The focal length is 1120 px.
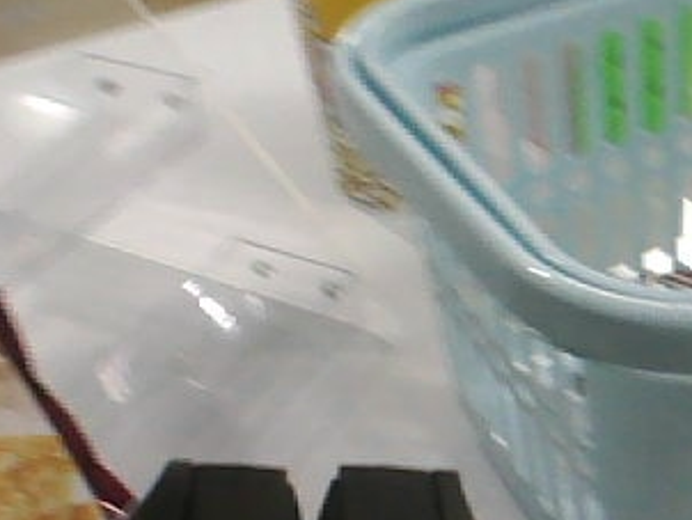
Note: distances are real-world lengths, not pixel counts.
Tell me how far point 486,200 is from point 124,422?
0.937 feet

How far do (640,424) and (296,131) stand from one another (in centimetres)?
47.7

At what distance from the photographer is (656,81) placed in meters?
0.494

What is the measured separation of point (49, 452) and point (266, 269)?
0.227 m

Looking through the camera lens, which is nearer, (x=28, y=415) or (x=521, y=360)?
(x=521, y=360)

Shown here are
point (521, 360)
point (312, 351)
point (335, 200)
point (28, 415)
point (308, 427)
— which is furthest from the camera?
point (335, 200)

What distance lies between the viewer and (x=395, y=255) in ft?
2.089

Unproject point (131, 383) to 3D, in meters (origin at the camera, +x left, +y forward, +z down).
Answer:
(0.111, 0.575, 0.064)

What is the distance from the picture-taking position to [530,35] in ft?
1.516

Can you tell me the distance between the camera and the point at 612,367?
0.951 feet

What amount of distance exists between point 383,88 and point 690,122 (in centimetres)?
18.6

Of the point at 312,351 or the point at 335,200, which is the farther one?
the point at 335,200

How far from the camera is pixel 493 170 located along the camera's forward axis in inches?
19.11

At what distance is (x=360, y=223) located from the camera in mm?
667

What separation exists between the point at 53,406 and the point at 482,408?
17.7cm

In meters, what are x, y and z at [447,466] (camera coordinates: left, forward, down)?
(-0.046, 0.503, 0.093)

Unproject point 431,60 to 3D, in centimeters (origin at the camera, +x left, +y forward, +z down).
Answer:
(-3.4, 44.9, -7.9)

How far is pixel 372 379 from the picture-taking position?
55.5 cm

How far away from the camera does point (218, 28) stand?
91.9cm

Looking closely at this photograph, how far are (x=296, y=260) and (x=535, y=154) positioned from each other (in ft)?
0.638

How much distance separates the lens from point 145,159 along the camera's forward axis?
0.534 meters

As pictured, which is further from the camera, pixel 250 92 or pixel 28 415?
pixel 250 92

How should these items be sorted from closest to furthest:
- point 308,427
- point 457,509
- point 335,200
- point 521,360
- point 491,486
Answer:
1. point 457,509
2. point 521,360
3. point 491,486
4. point 308,427
5. point 335,200
